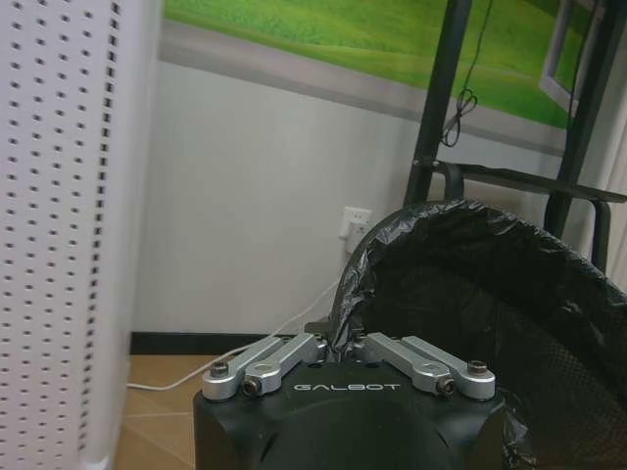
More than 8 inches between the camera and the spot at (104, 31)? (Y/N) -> Y
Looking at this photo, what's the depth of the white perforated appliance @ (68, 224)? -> 14.6 inches
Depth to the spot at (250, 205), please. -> 37.8 inches
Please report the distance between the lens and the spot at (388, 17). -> 37.8 inches
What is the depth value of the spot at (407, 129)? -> 41.3 inches
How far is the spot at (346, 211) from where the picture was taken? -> 41.1 inches
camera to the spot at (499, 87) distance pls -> 43.8 inches
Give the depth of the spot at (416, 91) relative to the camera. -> 40.6 inches
